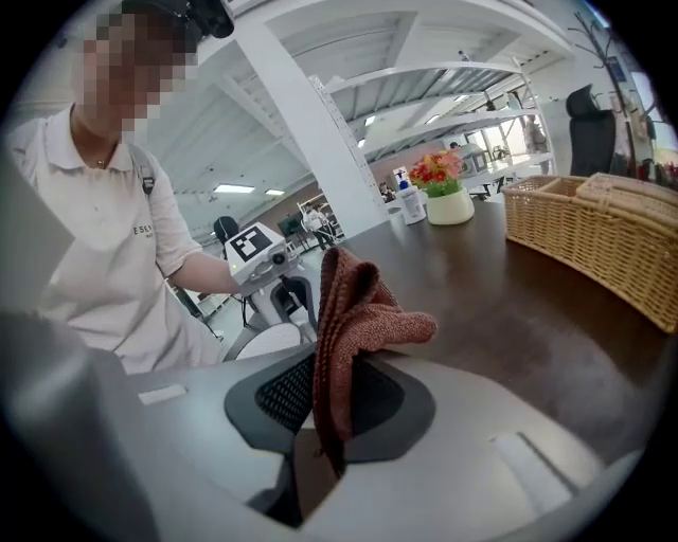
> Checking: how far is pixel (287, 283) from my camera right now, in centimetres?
About 22.0 cm.
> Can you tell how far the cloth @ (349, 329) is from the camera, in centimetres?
Estimated at 8.7 cm.
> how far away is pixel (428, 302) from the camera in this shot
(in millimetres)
I'd estimate 209 mm.
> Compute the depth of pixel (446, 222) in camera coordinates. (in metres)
About 0.375 m from the camera.
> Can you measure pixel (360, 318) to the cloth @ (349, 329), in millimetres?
The distance is about 10 mm.
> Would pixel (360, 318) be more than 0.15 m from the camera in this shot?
No.
